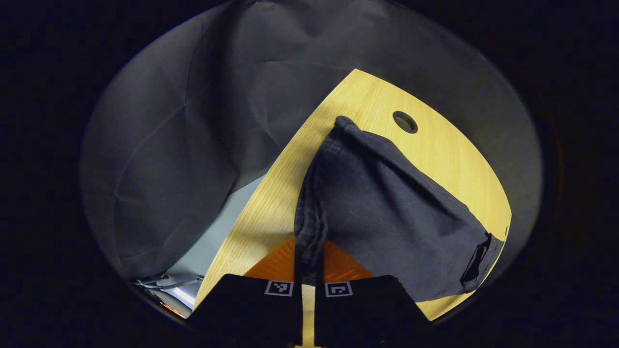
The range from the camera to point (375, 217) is 14.5 cm.
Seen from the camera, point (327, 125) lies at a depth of 18.1 cm.
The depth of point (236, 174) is 71.8 cm.
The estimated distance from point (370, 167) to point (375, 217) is 6.2 cm.
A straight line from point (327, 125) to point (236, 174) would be 66.4 cm long.
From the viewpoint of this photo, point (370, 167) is 16.3 cm away.
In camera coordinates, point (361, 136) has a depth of 16.3 cm.
